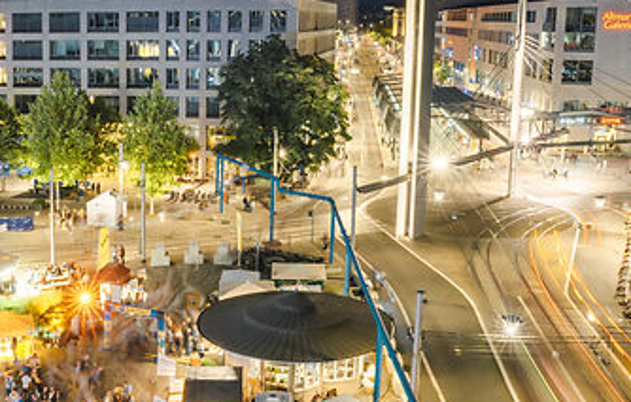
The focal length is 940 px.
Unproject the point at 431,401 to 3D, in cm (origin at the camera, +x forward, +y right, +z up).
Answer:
(3350, 414, -721)

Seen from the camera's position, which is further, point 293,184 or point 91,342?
point 293,184

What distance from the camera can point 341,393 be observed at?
110ft

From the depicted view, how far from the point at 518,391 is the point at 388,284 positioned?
47.5 feet

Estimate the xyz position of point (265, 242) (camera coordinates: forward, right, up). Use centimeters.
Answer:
(5874, -319, -265)

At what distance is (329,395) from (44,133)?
39.5 metres

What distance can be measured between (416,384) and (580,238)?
31487 mm

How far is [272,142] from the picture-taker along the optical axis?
70.3 meters

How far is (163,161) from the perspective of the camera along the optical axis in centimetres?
6782

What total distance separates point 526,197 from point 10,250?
41.2 m

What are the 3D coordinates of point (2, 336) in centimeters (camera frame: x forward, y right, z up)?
(3501, -1210, -524)

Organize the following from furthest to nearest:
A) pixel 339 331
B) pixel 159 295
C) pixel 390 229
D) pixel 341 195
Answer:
pixel 341 195 → pixel 390 229 → pixel 159 295 → pixel 339 331

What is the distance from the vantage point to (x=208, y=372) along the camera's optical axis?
30.7m

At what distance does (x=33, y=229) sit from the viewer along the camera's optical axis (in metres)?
60.0

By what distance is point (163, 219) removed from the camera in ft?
212

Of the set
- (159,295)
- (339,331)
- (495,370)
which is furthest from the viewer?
(159,295)

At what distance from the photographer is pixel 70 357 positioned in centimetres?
3685

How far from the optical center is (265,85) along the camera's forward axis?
69925 mm

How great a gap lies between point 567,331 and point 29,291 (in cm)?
2431

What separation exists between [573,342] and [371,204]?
33606 millimetres

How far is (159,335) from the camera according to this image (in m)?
37.2

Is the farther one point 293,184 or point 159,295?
point 293,184

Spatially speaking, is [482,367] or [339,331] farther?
[482,367]
